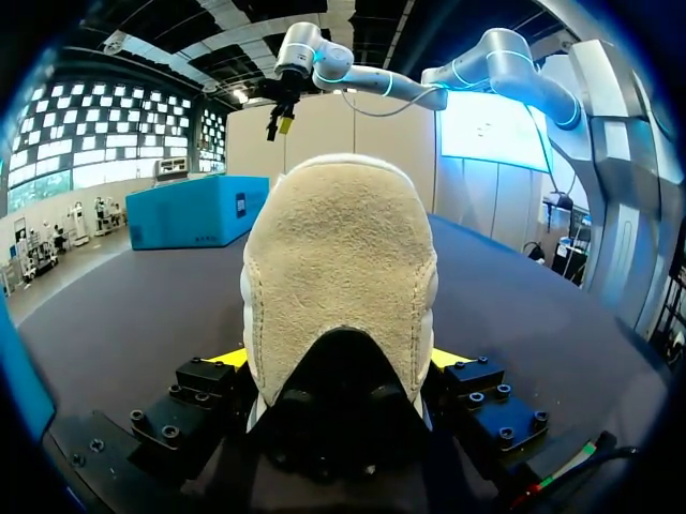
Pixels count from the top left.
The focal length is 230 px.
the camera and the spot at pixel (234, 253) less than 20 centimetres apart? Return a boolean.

false

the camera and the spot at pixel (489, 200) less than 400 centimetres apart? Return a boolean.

true

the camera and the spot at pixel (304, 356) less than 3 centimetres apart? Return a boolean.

false

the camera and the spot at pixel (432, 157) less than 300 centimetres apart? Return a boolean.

true

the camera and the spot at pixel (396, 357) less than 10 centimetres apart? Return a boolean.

true

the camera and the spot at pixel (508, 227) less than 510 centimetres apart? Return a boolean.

true

